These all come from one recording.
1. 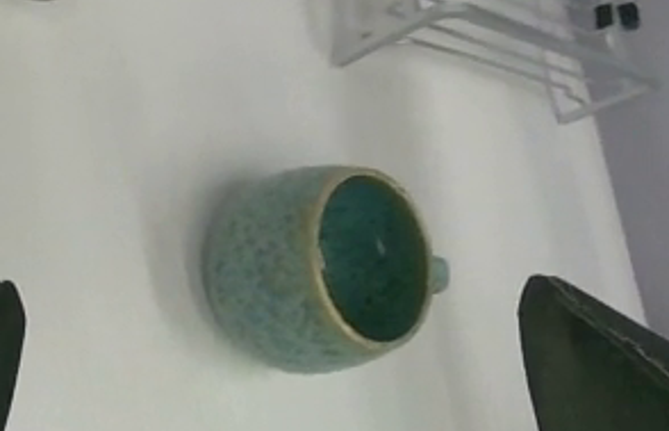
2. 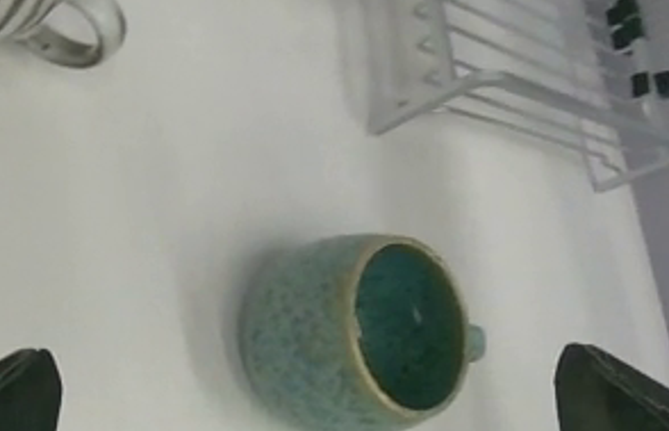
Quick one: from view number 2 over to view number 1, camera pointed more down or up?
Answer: Down
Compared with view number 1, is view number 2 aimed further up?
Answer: Yes
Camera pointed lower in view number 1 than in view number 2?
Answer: Yes
